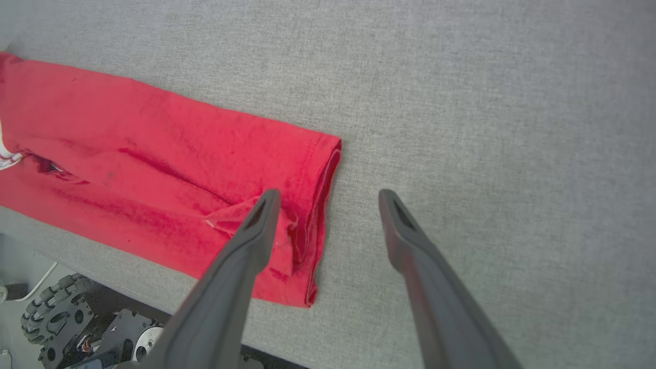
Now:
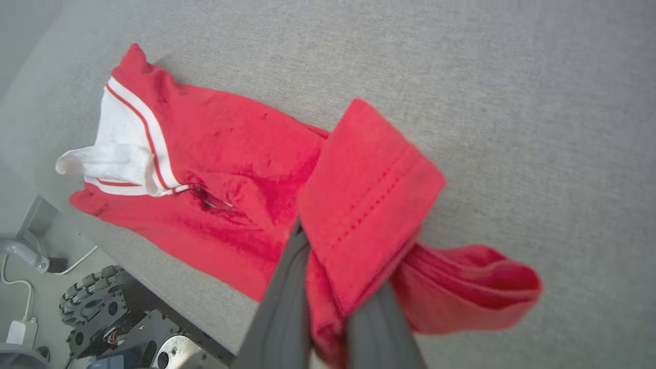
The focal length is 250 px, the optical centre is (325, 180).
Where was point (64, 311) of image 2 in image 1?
[28, 331]
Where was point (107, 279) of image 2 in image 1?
[66, 289]
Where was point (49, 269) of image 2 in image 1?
[8, 297]
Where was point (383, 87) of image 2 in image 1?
[277, 29]
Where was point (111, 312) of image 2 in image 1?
[78, 321]
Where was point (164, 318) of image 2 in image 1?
[134, 314]
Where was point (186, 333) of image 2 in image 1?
[159, 324]
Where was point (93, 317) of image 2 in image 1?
[60, 330]
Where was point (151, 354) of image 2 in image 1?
[129, 352]
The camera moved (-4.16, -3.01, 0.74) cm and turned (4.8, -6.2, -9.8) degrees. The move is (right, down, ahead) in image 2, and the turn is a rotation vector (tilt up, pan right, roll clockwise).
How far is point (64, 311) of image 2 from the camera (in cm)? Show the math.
Match in image 1: (28, 331)
Lens distortion: too large to triangulate
Estimated depth: about 44.8 cm
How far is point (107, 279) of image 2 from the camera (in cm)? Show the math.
Match in image 1: (66, 289)
Lens distortion: too large to triangulate
Estimated depth: about 46.6 cm
